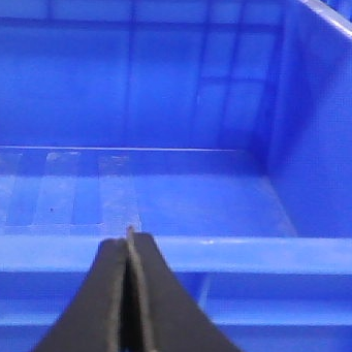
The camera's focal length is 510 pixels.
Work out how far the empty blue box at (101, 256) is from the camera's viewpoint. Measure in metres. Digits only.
0.101

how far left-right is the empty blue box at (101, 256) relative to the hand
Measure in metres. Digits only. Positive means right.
-0.006

